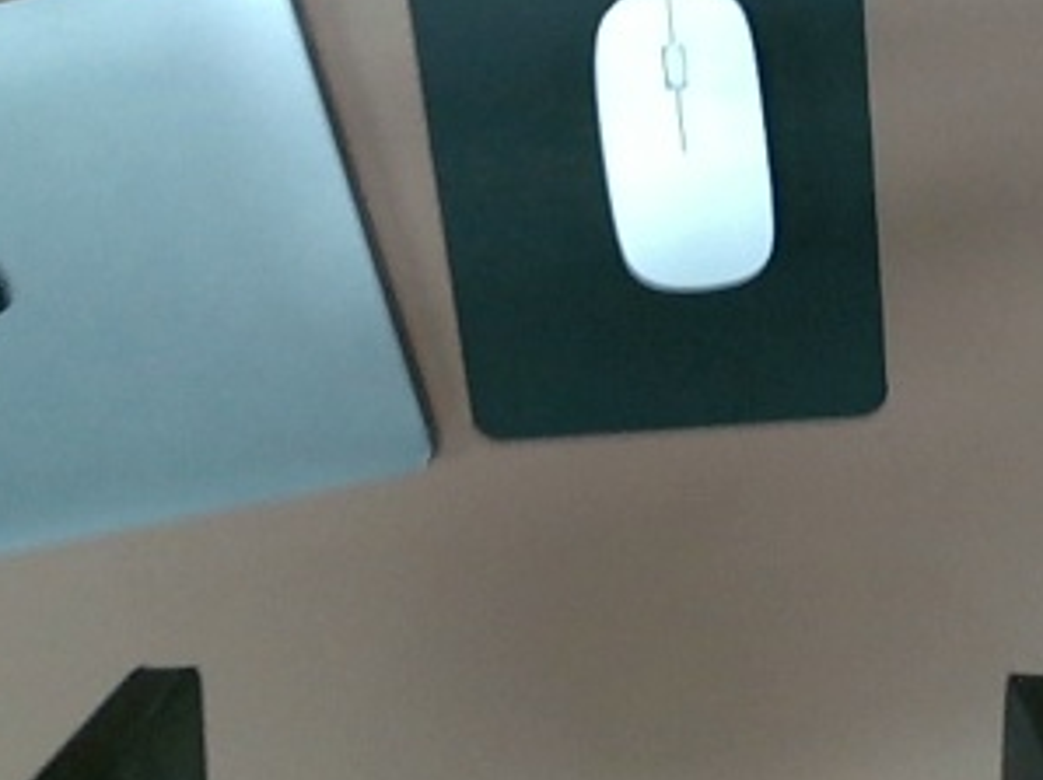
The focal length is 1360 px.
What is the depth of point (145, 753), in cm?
13.6
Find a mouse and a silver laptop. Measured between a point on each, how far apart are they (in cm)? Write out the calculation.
Mouse: pixel (677, 64), depth ~ 47.6 cm
Silver laptop: pixel (8, 274), depth ~ 51.5 cm
Difference in the image plane ~ 26.7 cm
Depth difference = 51.5 - 47.6 = 3.9 cm
Straight-line distance = sqrt(difference in the image plane**2 + depth difference**2) = sqrt(26.7**2 + 3.9**2) = 27.0 cm
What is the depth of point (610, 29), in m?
0.484
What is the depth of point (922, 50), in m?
0.488
